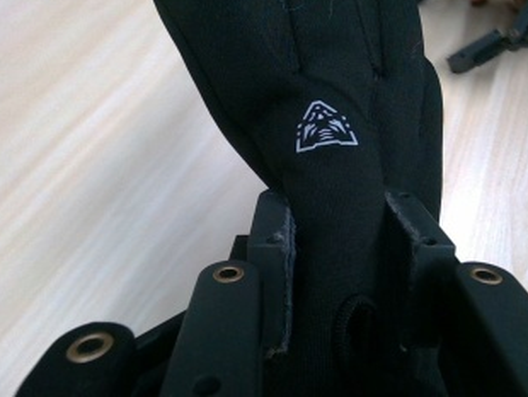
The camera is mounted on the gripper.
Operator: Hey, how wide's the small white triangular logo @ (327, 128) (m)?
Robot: 0.014 m
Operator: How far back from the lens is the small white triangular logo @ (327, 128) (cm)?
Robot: 9.7 cm
